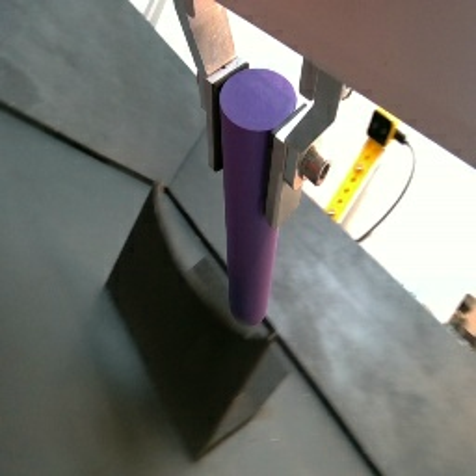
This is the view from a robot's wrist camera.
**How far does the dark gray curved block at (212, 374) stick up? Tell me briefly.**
Its top is 6.7 cm up.

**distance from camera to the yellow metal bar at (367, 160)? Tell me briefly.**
Looks like 53.9 cm.

